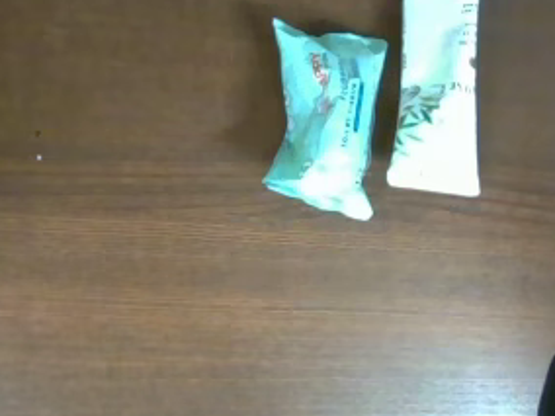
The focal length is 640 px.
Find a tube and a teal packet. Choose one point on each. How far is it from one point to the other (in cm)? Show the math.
Tube: at (436, 127), depth: about 40.0 cm
Teal packet: at (333, 63), depth: about 40.0 cm
Offset across the image: about 7.7 cm
Depth offset = 40.0 - 40.0 = 0.0 cm
Total distance = sqrt(offset across the image^2 + depth offset^2) = sqrt(7.7^2 + 0.0^2) = 7.7 cm
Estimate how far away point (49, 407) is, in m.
0.41
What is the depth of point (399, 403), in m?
0.44
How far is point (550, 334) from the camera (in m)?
0.46
